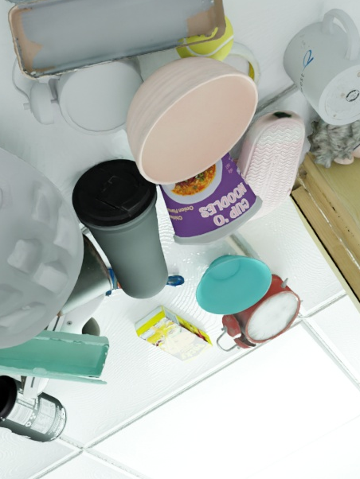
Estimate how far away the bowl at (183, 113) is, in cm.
78.7
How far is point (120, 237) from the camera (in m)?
0.921
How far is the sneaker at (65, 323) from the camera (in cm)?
108.4
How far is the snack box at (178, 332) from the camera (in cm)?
122.8
